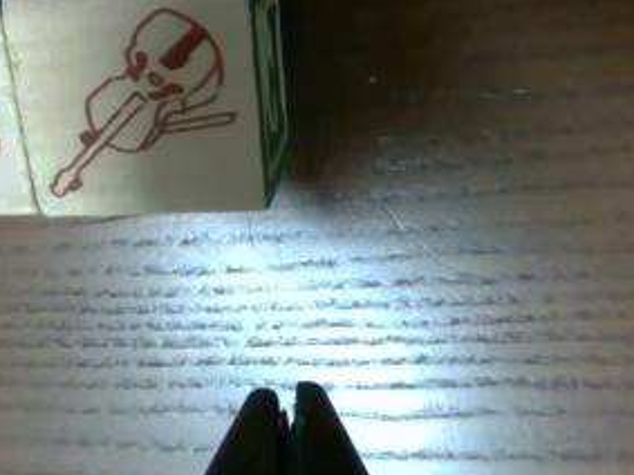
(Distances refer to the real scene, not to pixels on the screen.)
> How much is the distance from pixel (305, 267) to pixel (54, 92)? Roughly is fine. Write numbers in words.
six centimetres
> Is pixel (101, 108) at a shallower depth than pixel (614, 265)? Write 1 for yes and 0 for no.
1
> distance from camera to pixel (451, 276)? Roughly is fine. Write numbers in words.
thirteen centimetres
> Pick the farther one: pixel (305, 267) or pixel (54, 92).
pixel (305, 267)
> how far is it pixel (460, 45) to pixel (617, 408)
Roughly is fine. Write numbers in words.
seven centimetres
> Need depth of pixel (460, 45) from the camera. Roughly is fine. Write numbers in words.
eleven centimetres
